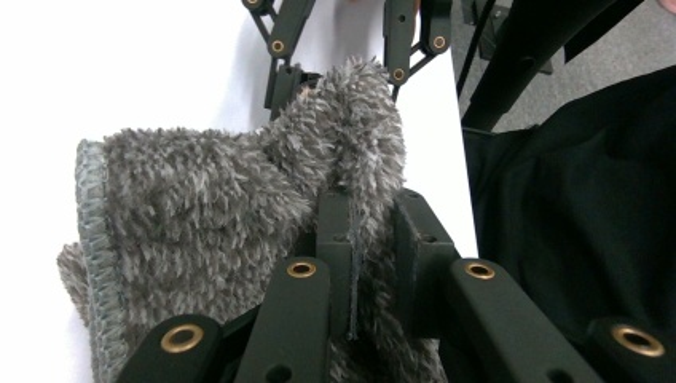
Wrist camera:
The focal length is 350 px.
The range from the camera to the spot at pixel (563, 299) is 0.25 meters.
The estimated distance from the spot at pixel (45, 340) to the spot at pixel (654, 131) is 0.43 meters.
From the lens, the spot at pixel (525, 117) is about 1.13 meters away.
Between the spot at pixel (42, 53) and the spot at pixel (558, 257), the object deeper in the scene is the spot at pixel (558, 257).
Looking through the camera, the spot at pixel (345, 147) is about 0.10 meters away.
